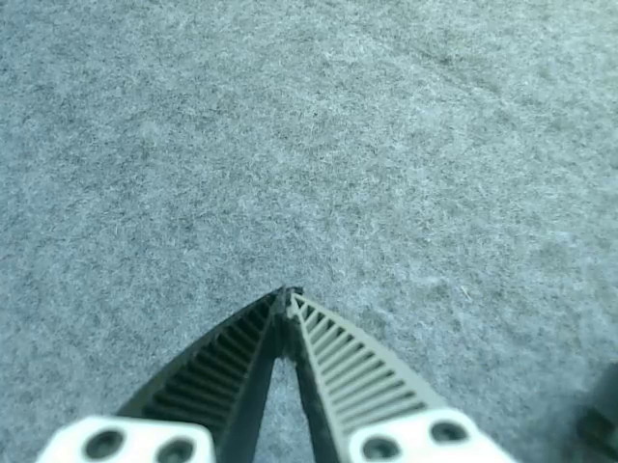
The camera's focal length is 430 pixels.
Query: please estimate depth for the spot at pixel x=297, y=146
Give it in m.
Result: Approximately 0.210 metres.
Query: please estimate depth for the spot at pixel x=471, y=331
Give it in m.
Result: Approximately 0.173 metres.
Query: please estimate depth for the spot at pixel x=612, y=281
Give it in m.
Result: Approximately 0.174 metres.
Query: please estimate depth for the spot at pixel x=158, y=127
Give it in m.
Result: Approximately 0.222 metres.
Query: please estimate depth for the spot at pixel x=273, y=319
Give it in m.
Result: Approximately 0.120 metres.
